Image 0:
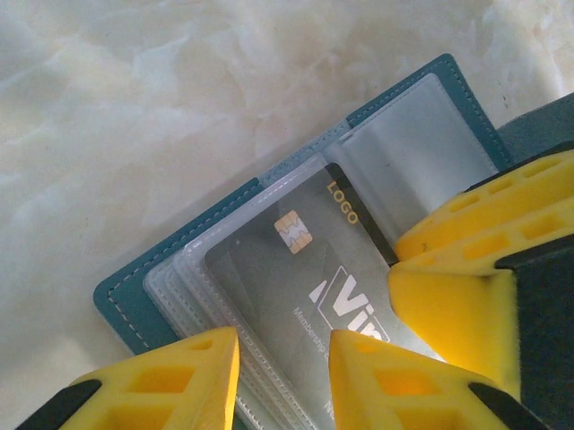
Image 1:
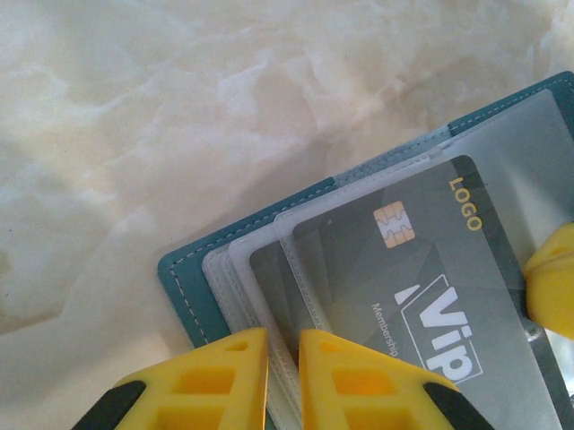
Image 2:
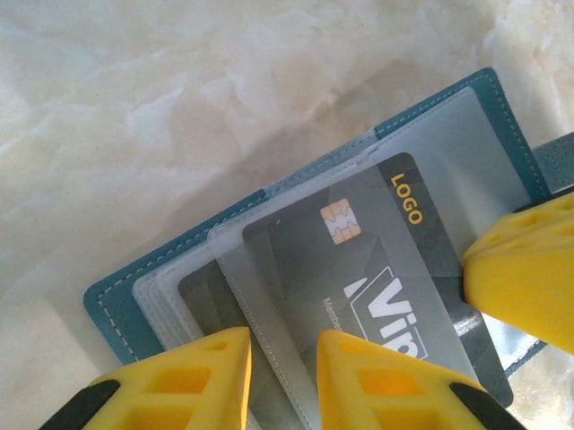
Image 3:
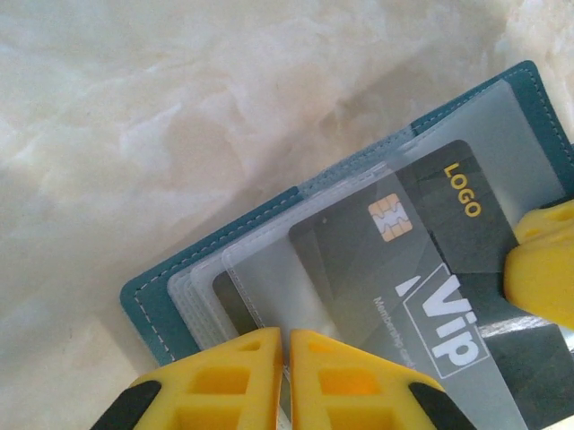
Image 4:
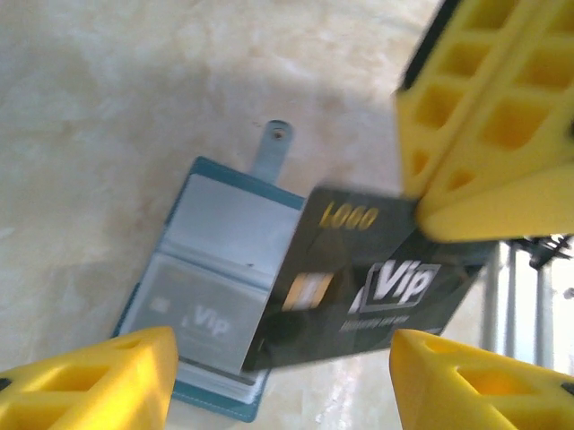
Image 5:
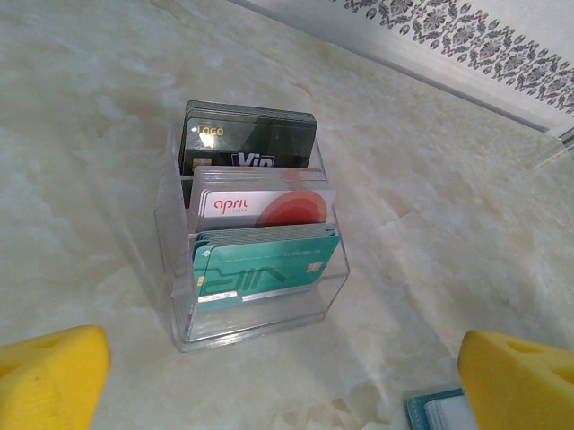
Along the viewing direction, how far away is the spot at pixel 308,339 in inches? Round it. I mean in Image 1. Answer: roughly 3 inches
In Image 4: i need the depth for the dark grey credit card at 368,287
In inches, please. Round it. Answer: roughly 4 inches
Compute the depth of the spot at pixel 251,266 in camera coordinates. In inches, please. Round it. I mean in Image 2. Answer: roughly 4 inches
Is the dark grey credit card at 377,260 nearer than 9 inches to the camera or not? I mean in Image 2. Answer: yes
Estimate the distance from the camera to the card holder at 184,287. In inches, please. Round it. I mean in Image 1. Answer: roughly 4 inches
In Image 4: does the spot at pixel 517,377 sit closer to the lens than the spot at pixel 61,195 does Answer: yes
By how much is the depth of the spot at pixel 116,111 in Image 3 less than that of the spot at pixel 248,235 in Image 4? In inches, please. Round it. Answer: 6 inches
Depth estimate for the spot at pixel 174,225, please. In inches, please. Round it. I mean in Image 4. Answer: roughly 10 inches
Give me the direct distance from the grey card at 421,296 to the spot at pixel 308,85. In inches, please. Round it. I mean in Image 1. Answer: roughly 3 inches
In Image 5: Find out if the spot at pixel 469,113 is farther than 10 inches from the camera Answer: yes
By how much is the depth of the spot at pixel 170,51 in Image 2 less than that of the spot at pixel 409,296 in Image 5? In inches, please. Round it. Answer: 8 inches
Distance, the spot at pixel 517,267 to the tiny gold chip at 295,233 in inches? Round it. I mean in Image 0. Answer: roughly 2 inches
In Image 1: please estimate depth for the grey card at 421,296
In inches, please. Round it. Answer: roughly 4 inches
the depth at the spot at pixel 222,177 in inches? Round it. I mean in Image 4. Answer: roughly 10 inches
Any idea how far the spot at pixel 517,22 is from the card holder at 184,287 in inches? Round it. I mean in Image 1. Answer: roughly 9 inches
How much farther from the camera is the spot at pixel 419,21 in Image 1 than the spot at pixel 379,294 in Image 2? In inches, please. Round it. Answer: 2 inches
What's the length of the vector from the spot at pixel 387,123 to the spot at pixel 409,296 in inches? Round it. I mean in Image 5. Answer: roughly 9 inches
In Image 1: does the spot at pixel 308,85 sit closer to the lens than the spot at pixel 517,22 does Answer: yes
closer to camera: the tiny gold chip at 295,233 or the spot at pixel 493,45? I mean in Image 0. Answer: the tiny gold chip at 295,233
